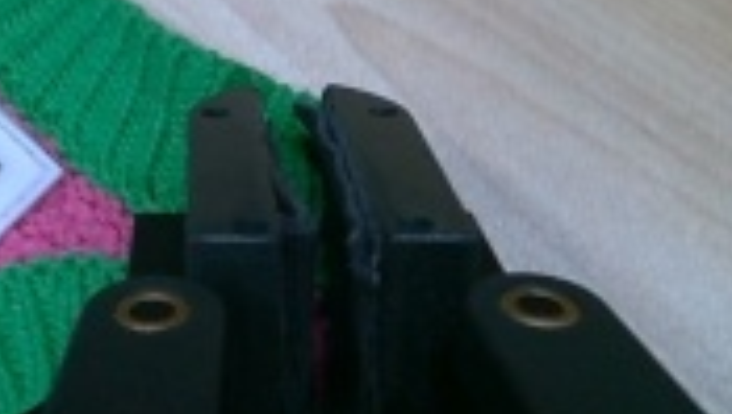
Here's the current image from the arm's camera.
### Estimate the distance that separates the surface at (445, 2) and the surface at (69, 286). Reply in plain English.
Estimated: 7.0 cm.

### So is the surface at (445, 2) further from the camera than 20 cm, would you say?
No

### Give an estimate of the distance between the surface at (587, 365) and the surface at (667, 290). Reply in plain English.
Best guess: 6.0 cm.

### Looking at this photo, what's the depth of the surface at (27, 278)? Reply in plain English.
9.0 cm from the camera.

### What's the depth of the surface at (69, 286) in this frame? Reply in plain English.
The camera is 9.0 cm from the surface at (69, 286).

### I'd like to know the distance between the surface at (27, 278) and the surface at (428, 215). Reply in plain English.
Approximately 4.2 cm.

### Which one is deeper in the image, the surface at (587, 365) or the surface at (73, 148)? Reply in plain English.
The surface at (73, 148) is the more distant one.

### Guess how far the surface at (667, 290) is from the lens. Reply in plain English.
Depth: 12.1 cm.

